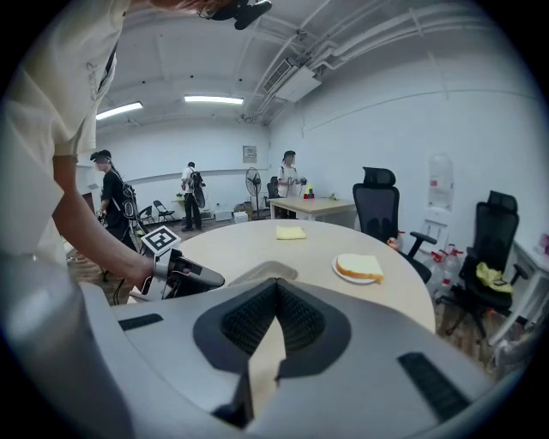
Need depth of the chair located at (381,207) from the camera. 0.895 m.
How far off is point (376,143) from point (348,164)? 0.512 m.
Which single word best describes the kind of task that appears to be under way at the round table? Manipulation
dist the chair located at (381,207) to point (381,298)? 0.954 m.
Answer this for the image: point (226,194) closer to the camera than point (376,143)? Reply YES or NO. NO.
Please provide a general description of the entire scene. The photo shows a white-walled room with a pale round table in the foreground, viewed past the jaws of a gripper. Several people stand around the room, and there are black office chairs, another table and a standing fan. A person close to the camera on the left has a device bearing a black-and-white square marker at the hand.
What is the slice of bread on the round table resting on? A white plate
